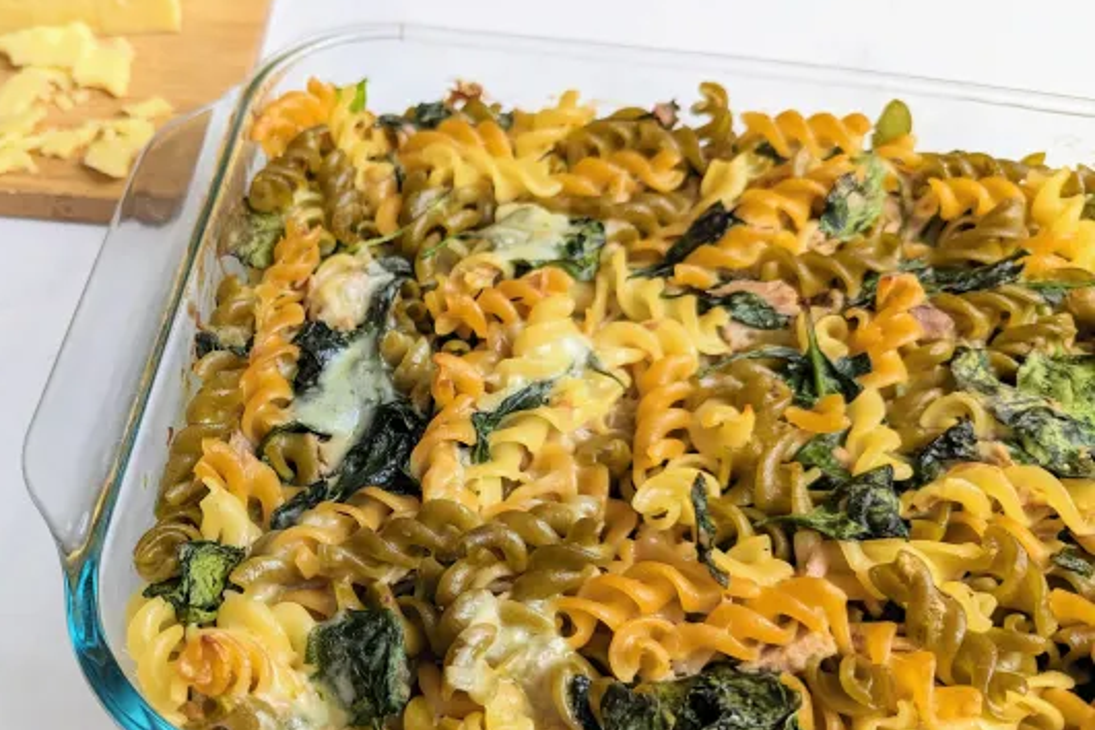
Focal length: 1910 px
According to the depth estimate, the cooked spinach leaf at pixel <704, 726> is 364 millimetres from the camera.
